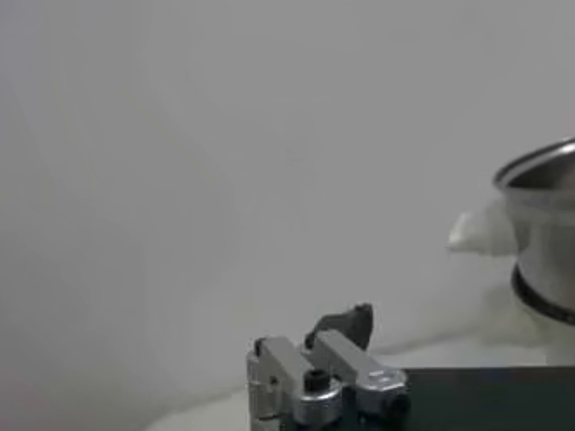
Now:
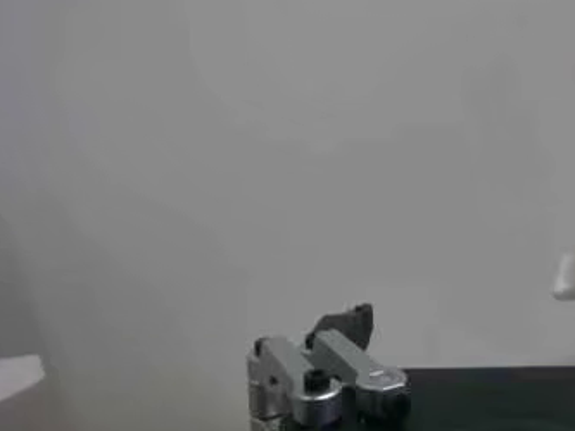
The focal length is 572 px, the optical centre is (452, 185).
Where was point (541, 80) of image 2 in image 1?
[449, 52]
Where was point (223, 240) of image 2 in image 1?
[118, 212]
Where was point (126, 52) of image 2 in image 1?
[2, 8]
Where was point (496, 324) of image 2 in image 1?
[405, 293]
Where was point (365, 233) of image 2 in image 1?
[271, 204]
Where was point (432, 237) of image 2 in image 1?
[341, 207]
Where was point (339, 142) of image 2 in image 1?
[243, 110]
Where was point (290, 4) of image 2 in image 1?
out of view
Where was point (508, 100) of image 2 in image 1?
[416, 71]
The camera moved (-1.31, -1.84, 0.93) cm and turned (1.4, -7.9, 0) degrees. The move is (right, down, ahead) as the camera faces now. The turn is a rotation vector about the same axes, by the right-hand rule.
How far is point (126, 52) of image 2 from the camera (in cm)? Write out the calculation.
Match in image 1: (2, 8)
Lens distortion: too large to triangulate
Estimated depth ~ 62.8 cm
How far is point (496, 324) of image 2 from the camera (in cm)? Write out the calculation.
Match in image 1: (405, 293)
Lens distortion: small
Corrected for the turn = (405, 293) rotated by (-1.4, 7.9, 0) degrees = (484, 307)
Disparity in y = 307 - 324 = -17 px
Pixels from centre = 307 - 185 = 122 px
Depth = (focal length * move down - pixels from centre * move ahead) / disparity = (572 * (-1.84) - 122 * 0.93) / (-17) = (-1052.48 - 113.46) / (-17) = -1165.94 / (-17) = 68.6 cm
